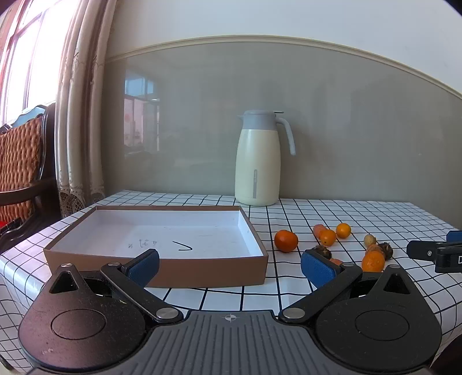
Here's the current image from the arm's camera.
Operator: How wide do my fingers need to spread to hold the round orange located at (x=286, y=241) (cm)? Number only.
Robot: 4.3
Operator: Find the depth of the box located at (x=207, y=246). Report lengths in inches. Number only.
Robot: 15.0
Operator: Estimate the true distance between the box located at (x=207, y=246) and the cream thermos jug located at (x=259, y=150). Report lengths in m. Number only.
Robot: 0.321
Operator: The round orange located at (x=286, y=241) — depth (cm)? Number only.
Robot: 35.5
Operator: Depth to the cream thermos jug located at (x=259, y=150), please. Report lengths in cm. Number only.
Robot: 58.2
